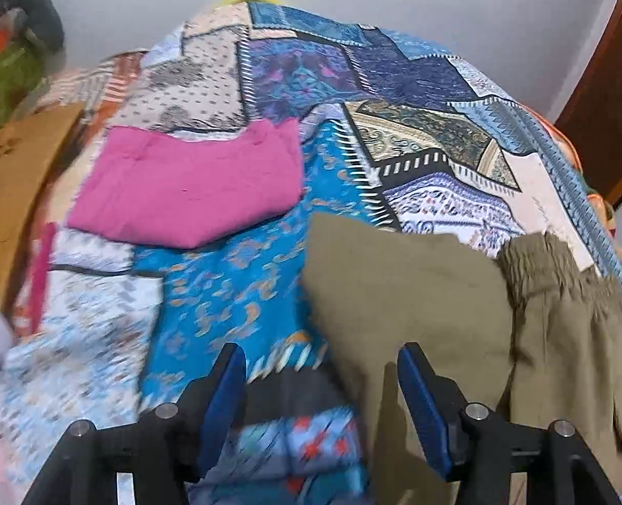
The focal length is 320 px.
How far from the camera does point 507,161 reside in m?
0.376

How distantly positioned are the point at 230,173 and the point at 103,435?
0.294 m

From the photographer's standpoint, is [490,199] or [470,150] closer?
[490,199]

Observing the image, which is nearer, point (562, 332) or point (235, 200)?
point (562, 332)

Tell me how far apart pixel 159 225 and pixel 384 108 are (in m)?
0.276

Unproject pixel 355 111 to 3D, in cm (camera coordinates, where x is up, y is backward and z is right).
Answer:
(16.3, -33.6, 5.0)

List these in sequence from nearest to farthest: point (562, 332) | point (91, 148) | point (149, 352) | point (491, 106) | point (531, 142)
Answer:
point (562, 332) → point (149, 352) → point (91, 148) → point (531, 142) → point (491, 106)

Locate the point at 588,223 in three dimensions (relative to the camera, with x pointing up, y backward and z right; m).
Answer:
(0.052, -0.344, 0.422)

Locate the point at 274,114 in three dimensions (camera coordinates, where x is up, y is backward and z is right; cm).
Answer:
(18.9, -40.3, -5.0)

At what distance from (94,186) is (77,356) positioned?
0.627 feet

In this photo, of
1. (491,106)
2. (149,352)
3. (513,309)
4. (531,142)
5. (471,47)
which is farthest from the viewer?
(471,47)

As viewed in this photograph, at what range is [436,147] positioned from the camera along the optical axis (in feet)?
0.934

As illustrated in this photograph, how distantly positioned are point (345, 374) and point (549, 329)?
0.402 ft

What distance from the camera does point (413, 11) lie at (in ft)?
3.727

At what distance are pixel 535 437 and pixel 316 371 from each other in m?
0.117

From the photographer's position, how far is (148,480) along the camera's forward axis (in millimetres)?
47

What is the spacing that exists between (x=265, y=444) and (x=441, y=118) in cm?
40.7

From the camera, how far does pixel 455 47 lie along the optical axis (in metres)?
1.318

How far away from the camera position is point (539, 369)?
13.2 cm

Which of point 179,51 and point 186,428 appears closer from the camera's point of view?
point 186,428

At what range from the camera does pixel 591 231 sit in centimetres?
33.7

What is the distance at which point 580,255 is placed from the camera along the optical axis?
0.309 m

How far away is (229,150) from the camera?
35.0 cm
